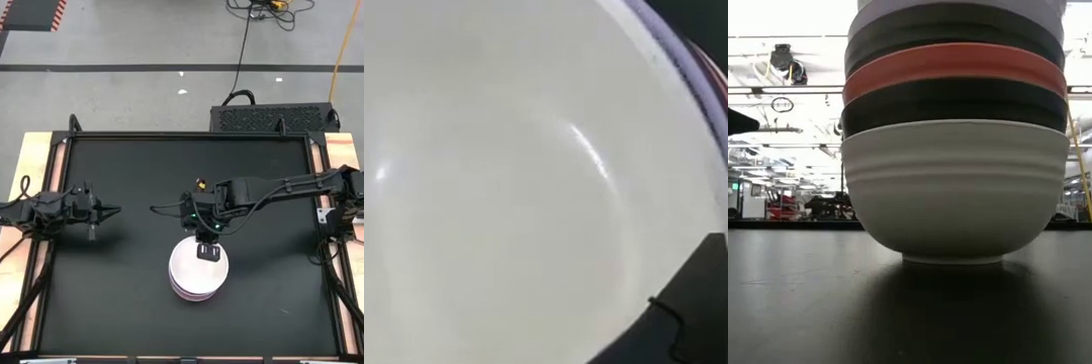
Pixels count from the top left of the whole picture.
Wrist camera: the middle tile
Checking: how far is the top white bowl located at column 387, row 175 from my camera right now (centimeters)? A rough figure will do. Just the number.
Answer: 17
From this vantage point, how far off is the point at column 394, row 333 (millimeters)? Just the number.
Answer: 170
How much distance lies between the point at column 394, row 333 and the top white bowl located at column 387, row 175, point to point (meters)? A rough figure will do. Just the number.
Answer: 0.04
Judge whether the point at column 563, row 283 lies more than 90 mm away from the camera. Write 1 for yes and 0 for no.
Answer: 1
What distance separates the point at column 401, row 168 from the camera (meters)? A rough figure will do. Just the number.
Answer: 0.17
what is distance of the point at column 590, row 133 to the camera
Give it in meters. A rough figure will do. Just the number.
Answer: 0.14
